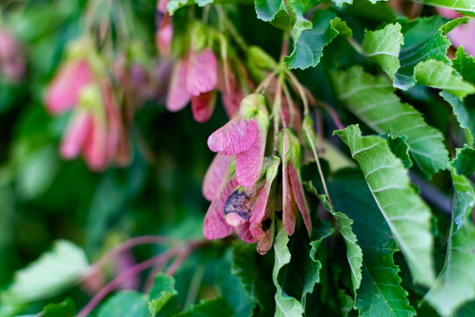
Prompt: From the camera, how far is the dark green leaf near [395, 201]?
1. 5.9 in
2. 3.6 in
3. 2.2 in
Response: 1.

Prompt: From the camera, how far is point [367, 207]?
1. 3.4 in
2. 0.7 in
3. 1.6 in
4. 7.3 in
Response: 4.

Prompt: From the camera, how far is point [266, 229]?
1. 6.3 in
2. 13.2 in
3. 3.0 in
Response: 1.

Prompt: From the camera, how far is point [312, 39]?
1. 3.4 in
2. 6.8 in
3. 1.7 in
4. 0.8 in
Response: 2.

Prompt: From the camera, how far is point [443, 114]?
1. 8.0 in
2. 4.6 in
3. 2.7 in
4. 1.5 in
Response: 1.

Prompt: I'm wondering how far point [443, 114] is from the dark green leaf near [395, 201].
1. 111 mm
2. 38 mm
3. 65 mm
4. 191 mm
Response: 3.

